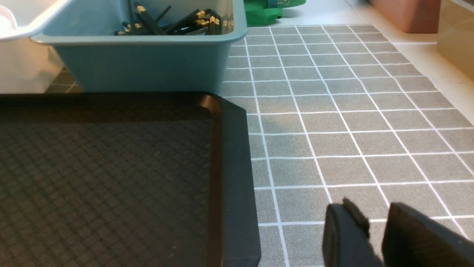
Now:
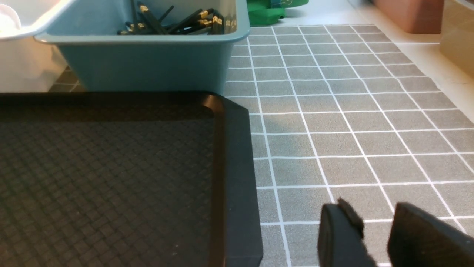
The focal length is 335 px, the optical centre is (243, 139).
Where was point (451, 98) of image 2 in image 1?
[448, 98]
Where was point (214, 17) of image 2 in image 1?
[211, 18]
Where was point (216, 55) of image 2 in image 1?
[213, 56]
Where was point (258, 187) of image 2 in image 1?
[256, 188]
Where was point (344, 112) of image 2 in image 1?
[342, 112]
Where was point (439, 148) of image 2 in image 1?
[436, 147]
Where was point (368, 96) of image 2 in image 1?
[365, 96]
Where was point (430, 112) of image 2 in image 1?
[428, 112]
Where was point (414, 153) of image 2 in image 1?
[412, 153]
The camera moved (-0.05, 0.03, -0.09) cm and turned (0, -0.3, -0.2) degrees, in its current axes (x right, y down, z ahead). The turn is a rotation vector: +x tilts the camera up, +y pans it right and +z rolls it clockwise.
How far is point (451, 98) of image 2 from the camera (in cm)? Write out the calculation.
Same point in image 1: (448, 98)
Lens distortion: small
Without the rotation = (448, 98) rotated by (0, 0.3, 0.2) degrees = (451, 99)
Parallax in y = 99 − 98 = 1 px, too small to triangulate
Estimated depth ≈ 45.3 cm
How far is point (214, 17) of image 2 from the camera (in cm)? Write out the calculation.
Same point in image 1: (211, 18)
Lens distortion: small
Without the rotation = (211, 18) rotated by (0, 0.3, 0.2) degrees = (213, 18)
Parallax in x = 213 − 214 = -1 px, too small to triangulate
Estimated depth ≈ 56.8 cm
